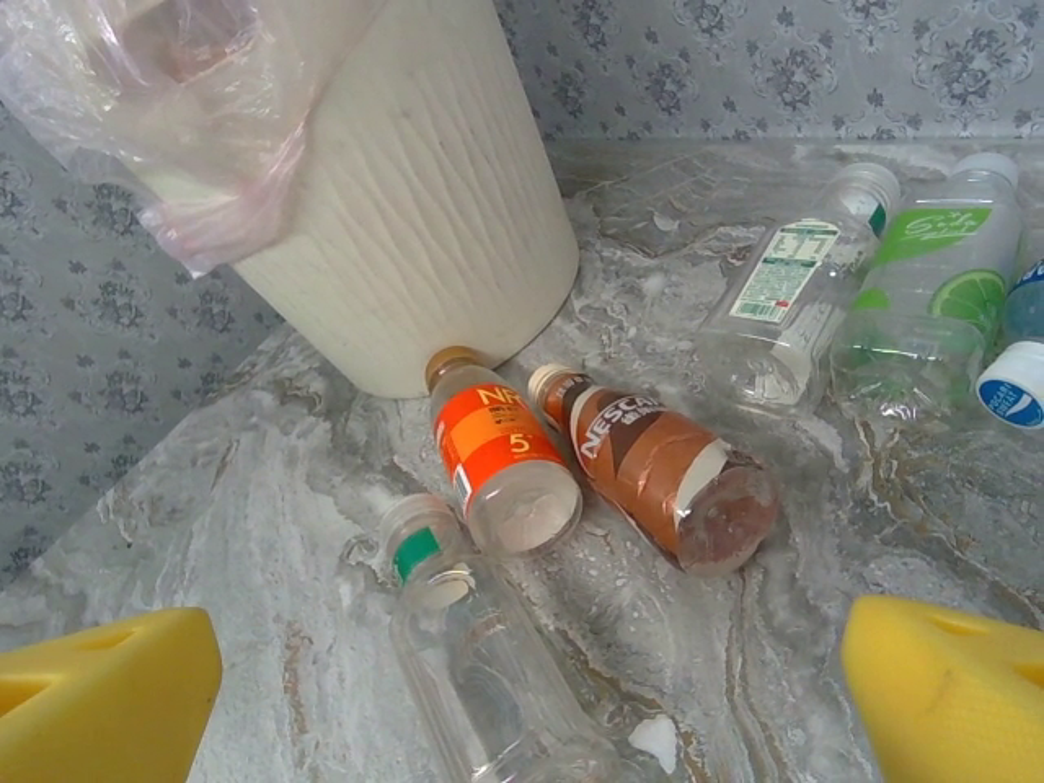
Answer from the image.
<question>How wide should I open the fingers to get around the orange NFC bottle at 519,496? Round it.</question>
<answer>Around 5 cm, I'd say.</answer>
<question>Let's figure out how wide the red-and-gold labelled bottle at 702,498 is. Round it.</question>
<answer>That'd be about 5 cm.</answer>
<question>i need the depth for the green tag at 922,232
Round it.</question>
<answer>Depth: 30 cm.</answer>
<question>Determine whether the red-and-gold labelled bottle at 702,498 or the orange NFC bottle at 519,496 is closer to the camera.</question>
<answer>The red-and-gold labelled bottle is closer.</answer>
